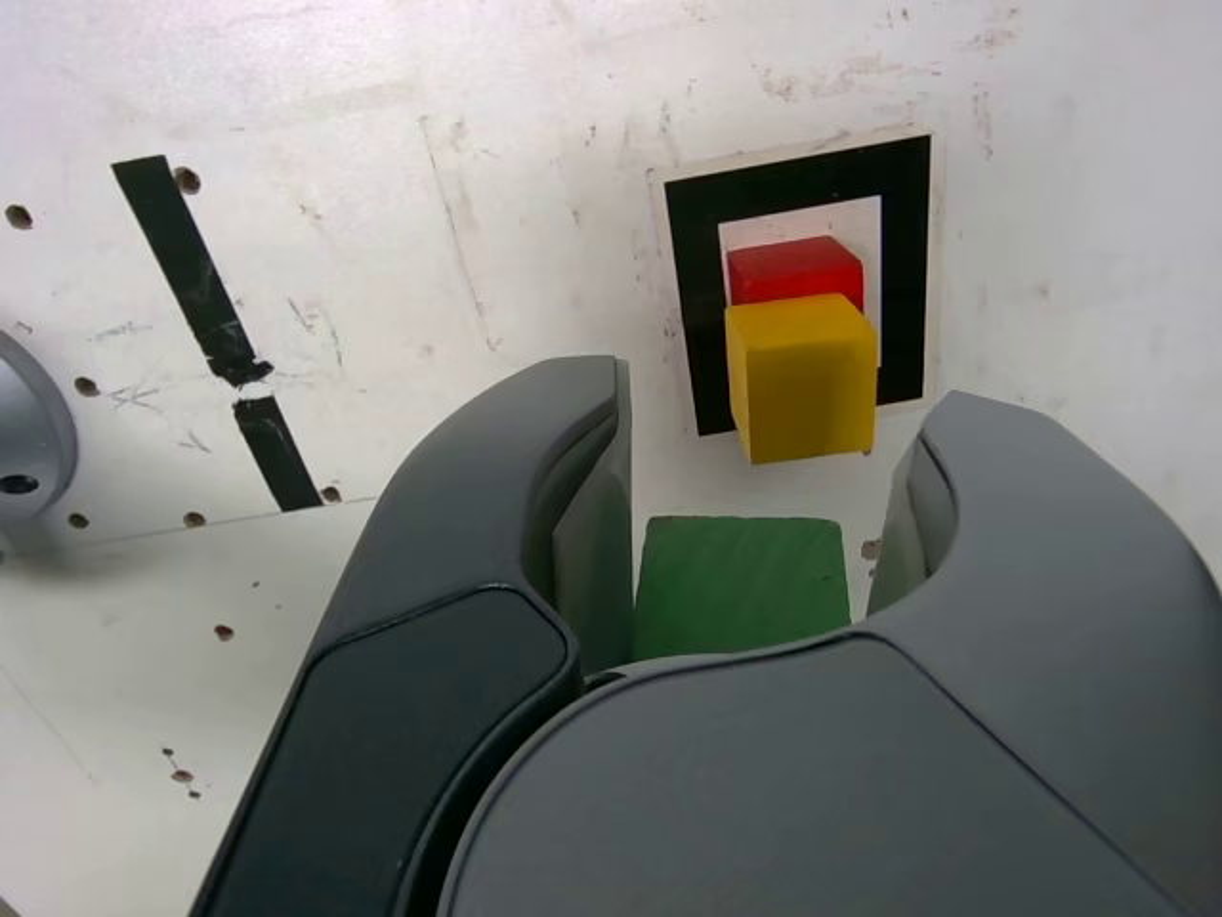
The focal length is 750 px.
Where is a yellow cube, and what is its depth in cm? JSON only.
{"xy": [804, 354], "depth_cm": 22.4}
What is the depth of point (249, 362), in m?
0.30
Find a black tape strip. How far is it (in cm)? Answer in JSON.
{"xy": [155, 199], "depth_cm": 27.1}
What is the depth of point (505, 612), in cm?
7.4
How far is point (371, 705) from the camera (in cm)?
6.7
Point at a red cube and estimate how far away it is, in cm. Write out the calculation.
Pixel: (808, 266)
Edge pixels: (727, 268), (863, 274)
Apparent size = √((863 - 727)² + (274 - 268)²) = 136 px
Physical size ≈ 4.8 cm
Depth = focal length · physical size / apparent size = 750 · 4.8 / 136 = 26.5 cm
